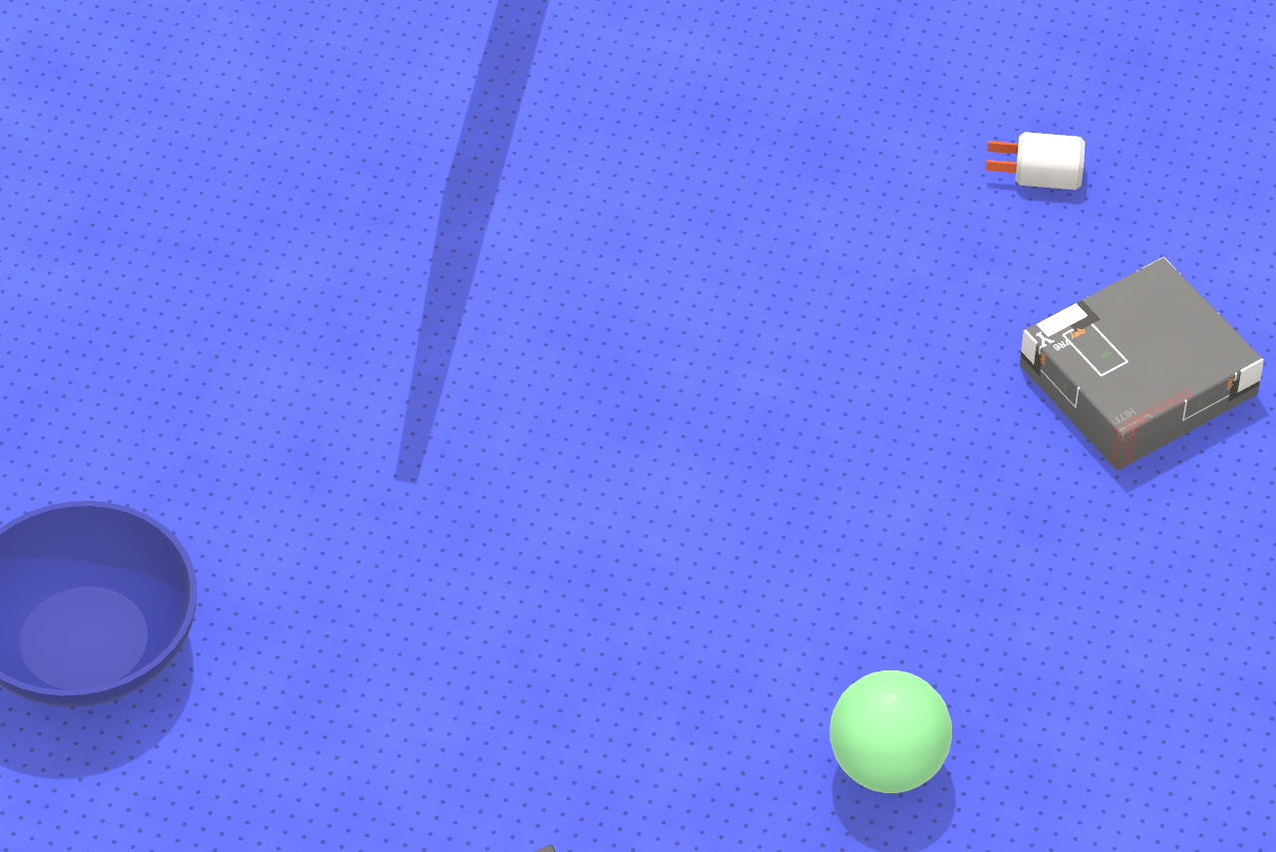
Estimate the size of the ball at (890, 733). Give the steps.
Actual size ≈ 5.3 cm
Edges: (890, 670), (890, 792)
Size in the image = 792 - 670 = 122 px
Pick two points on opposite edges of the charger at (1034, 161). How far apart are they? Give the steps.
Actual size ≈ 2.6 cm
Edges: (1032, 186), (1037, 133)
Size in the image = √((1037 - 1032)² + (186 - 133)²) = 53 px
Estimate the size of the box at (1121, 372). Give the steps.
Actual size ≈ 8.9 cm
Edges: (1058, 407), (1222, 317)
Size in the image = √((1222 - 1058)² + (407 - 317)²) = 187 px
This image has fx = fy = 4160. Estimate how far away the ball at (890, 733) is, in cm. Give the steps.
Depth = focal length · actual size / size in the image = 4160 · 5.3 / 122 = 180.7 cm
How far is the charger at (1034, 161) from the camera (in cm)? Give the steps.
Depth = focal length · actual size / size in the image = 4160 · 2.6 / 53 = 204.1 cm
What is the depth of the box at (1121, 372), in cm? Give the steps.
Depth = focal length · actual size / size in the image = 4160 · 8.9 / 187 = 198.0 cm
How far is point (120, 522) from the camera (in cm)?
189.8
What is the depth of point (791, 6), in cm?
214.1
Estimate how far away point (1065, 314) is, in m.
1.98
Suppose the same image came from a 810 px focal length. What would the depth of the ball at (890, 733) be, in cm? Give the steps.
Depth = focal length · actual size / size in the image = 810 · 5.3 / 122 = 35.2 cm
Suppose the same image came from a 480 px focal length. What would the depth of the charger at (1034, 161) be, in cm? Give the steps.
Depth = focal length · actual size / size in the image = 480 · 2.6 / 53 = 23.5 cm
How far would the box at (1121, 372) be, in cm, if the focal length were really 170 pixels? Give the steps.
Depth = focal length · actual size / size in the image = 170 · 8.9 / 187 = 8.1 cm
